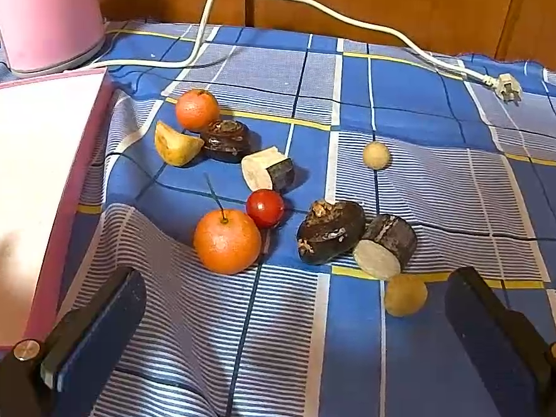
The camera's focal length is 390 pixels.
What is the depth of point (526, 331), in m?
0.070
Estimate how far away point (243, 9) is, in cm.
53.6
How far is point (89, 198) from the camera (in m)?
0.264
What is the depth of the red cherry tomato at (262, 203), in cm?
26.9
